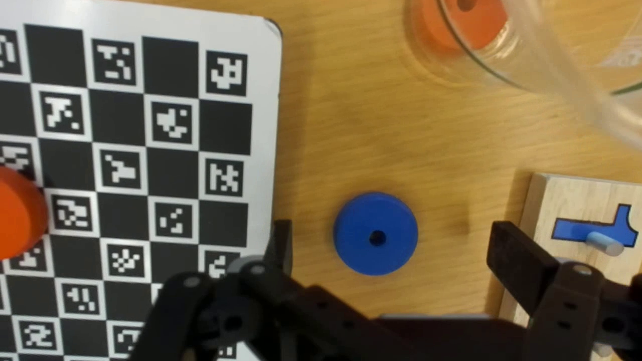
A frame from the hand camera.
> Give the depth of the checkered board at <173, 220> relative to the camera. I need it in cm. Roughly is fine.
15 centimeters
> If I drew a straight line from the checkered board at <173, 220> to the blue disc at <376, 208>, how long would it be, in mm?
85 millimeters
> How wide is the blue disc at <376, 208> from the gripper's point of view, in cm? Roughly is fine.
4 centimeters
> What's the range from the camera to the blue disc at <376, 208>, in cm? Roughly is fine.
16 centimeters
